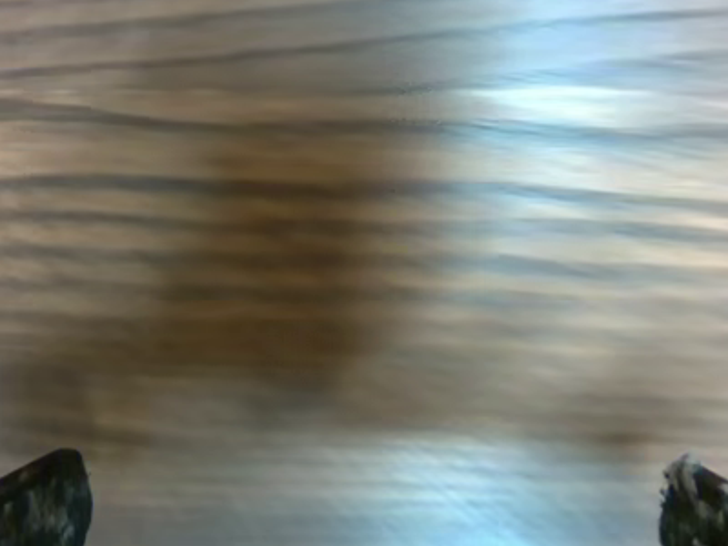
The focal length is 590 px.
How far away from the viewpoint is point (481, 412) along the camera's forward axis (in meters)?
0.100

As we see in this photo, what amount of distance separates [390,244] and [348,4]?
0.036 metres

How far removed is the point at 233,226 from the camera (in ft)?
0.310

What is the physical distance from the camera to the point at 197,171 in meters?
0.093

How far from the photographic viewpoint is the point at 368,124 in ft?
0.298

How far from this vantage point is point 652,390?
0.324 ft

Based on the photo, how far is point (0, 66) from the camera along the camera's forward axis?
0.090 meters

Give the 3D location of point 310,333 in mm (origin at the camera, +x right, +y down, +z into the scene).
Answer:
(-9, 10, 98)

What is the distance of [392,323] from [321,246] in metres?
0.017

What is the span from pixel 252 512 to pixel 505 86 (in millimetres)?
83

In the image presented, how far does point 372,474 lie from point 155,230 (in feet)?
0.180

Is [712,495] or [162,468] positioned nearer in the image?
[712,495]

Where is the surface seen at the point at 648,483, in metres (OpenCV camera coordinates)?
(0.051, 0.037, 0.102)

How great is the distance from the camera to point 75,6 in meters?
0.088

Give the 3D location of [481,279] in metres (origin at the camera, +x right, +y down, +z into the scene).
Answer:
(0.019, 0.001, 0.095)

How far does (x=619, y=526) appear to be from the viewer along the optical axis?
10.4cm

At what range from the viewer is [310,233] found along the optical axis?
0.094 m

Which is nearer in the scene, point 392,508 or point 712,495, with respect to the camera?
point 712,495

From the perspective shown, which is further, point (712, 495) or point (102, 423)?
point (102, 423)

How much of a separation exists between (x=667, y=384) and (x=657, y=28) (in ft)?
0.189

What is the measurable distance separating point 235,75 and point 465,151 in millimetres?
37
